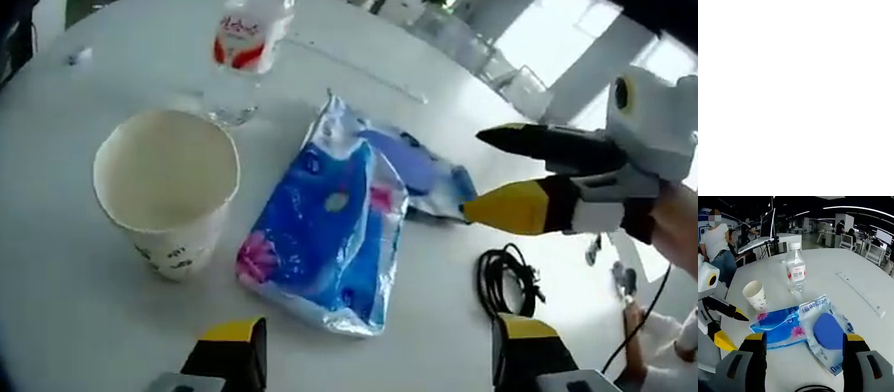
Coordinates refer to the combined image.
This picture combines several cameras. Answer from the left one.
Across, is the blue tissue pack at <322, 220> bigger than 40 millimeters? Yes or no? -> yes
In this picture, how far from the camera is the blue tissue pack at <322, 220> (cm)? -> 17.9
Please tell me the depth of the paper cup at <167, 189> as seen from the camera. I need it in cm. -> 11.9
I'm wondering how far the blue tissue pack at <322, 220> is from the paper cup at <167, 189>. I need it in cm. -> 10.6
